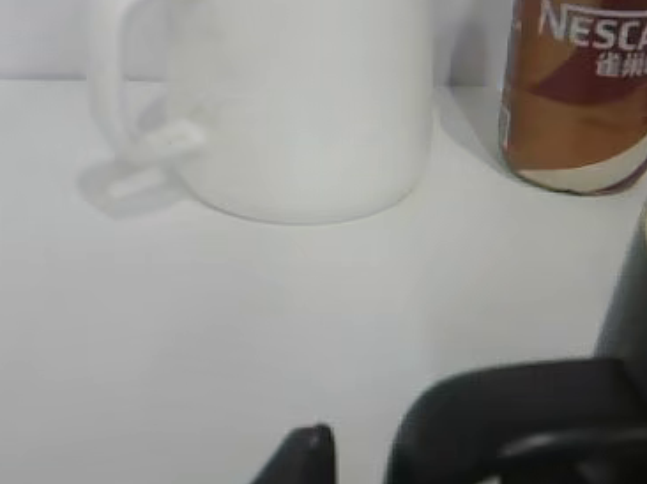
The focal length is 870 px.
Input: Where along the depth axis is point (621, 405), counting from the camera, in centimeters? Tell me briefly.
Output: 10.0 cm.
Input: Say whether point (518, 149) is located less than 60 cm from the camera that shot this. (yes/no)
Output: yes
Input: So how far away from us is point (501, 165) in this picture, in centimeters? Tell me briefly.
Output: 31.7 cm.
